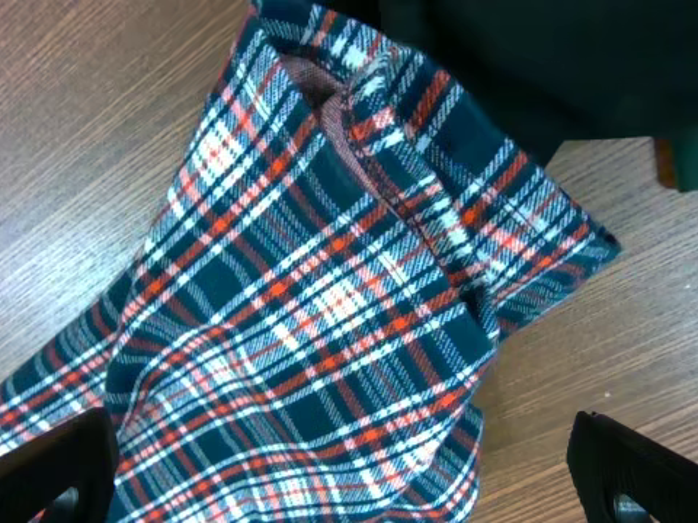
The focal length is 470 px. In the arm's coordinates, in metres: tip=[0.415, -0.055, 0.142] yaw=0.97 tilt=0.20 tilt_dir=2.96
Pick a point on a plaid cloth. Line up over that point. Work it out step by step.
Plaid cloth: pixel (368, 238)
Going straight down, the gripper lands at: (373, 298)
Offset right in the picture ≈ -0.001 m
Offset up in the picture ≈ 0.025 m
Picture right, in the arm's axes = (cos(yaw), sin(yaw)) = (cos(0.97), sin(0.97)) = (0.565, 0.825)
Picture up, in the arm's axes = (-sin(yaw), cos(yaw)) = (-0.825, 0.565)
Move = offset right × picture right + offset up × picture up = -0.001 × (0.565, 0.825) + 0.025 × (-0.825, 0.565) = (-0.021, 0.013) m
Target = tip + move = (0.415, -0.055) + (-0.021, 0.013) = (0.394, -0.042) m
Distance to move = √((-0.021)² + 0.013²) = 0.025 m
Lined up already (within 0.02 m)? 0.025 ≥ 0.02, so no
